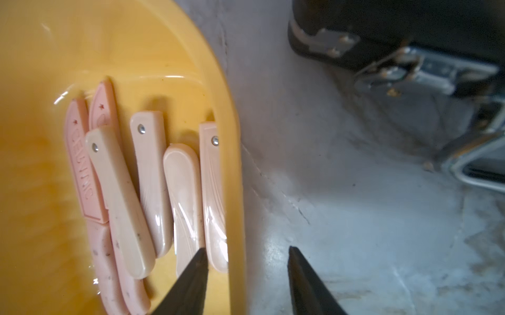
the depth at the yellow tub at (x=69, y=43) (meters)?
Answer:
Around 0.106 metres.
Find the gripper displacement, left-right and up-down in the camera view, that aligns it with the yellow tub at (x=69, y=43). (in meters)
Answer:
Left: 0.109 metres and up: 0.097 metres.
